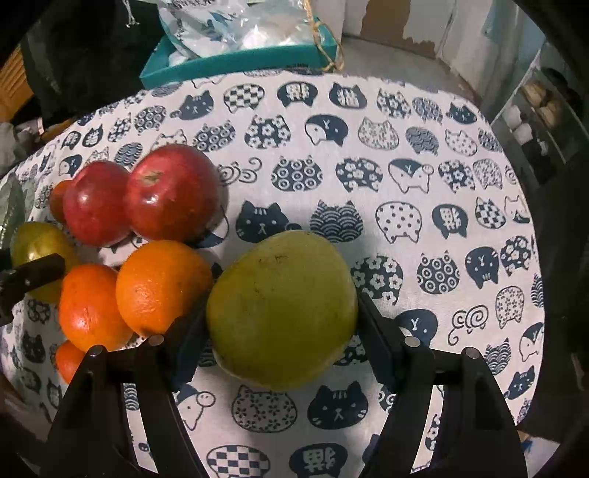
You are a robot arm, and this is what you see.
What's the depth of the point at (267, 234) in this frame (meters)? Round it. Around 0.17 m.
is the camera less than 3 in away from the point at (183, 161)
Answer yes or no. No.
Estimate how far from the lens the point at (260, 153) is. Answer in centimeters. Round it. Around 19 cm.
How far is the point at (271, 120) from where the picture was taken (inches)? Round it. Around 7 in.
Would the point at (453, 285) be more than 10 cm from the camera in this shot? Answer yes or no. Yes.
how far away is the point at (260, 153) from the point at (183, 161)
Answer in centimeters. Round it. Around 8 cm.
